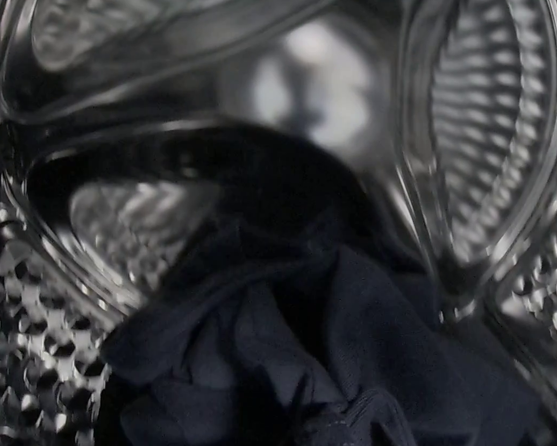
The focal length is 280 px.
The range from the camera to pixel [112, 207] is 21.1 centimeters.
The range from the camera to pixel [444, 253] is 21.9 centimeters.
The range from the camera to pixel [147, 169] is 19.4 centimeters.
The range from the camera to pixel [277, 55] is 15.0 centimeters.
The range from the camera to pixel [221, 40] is 14.6 centimeters.
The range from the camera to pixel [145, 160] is 18.9 centimeters.
